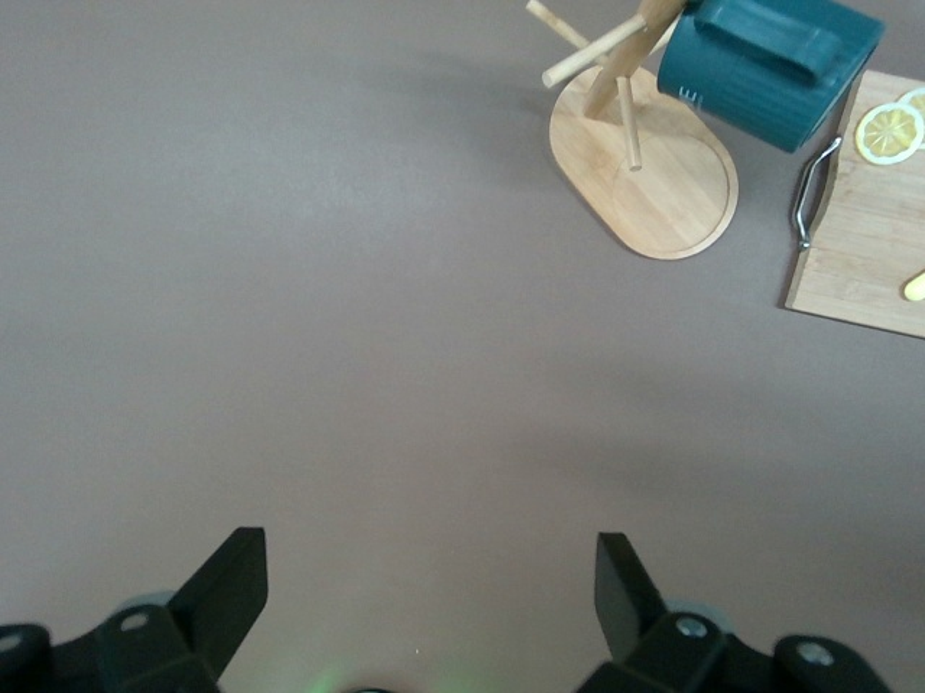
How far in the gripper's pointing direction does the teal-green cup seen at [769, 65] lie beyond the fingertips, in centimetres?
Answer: around 16 cm
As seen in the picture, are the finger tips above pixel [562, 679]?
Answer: yes
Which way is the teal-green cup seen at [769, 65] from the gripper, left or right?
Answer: right
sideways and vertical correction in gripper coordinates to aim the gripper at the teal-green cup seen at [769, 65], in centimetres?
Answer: 18 cm right, 21 cm up
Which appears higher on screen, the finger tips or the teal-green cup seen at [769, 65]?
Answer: the teal-green cup seen at [769, 65]
